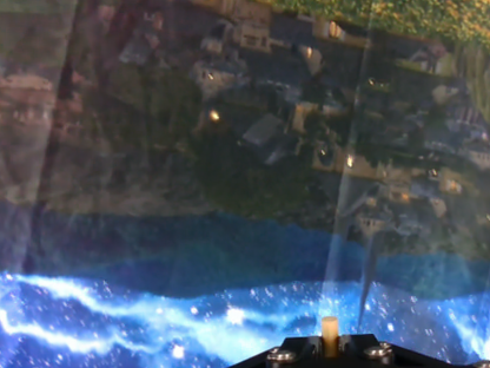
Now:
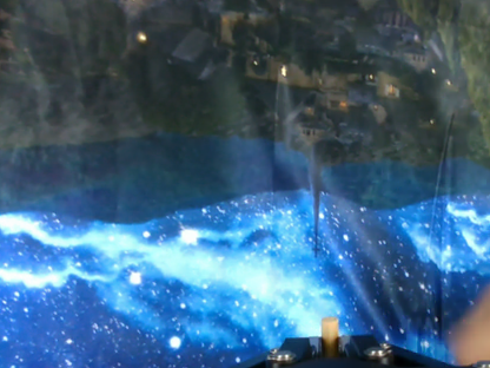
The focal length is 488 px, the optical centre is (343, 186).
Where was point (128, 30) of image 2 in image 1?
[203, 107]
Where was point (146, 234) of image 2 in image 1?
[194, 310]
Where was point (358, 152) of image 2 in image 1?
[415, 244]
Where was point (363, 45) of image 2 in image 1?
[430, 142]
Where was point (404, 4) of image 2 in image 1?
[478, 100]
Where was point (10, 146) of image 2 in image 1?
[68, 211]
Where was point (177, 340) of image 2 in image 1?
out of view
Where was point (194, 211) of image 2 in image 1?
[243, 292]
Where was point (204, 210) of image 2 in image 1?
[252, 292]
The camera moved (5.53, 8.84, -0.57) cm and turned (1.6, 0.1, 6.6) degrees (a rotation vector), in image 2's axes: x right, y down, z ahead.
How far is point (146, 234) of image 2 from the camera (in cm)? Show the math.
In image 1: (194, 310)
Lens distortion: small
Corrected for the turn = (194, 310) rotated by (-1.6, -0.1, -6.6) degrees = (208, 341)
Parallax in y = 341 − 234 = 107 px
Pixels from centre = 341 − 186 = 155 px
Depth = (focal length × move down − pixels from centre × move ahead) / parallax = (488 × 8.84 − 155 × (-0.57)) / 107 = (4313.92 − (-88.35)) / 107 = 4402.27 / 107 = 41.1 cm
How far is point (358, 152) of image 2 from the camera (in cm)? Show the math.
In image 1: (415, 244)
Lens distortion: small
Corrected for the turn = (415, 244) rotated by (-1.6, -0.1, -6.6) degrees = (421, 249)
Parallax in y = 249 − 152 = 97 px
Pixels from centre = 249 − 186 = 63 px
Depth = (focal length × move down − pixels from centre × move ahead) / parallax = (488 × 8.84 − 63 × (-0.57)) / 97 = (4313.92 − (-35.91)) / 97 = 4349.83 / 97 = 44.8 cm
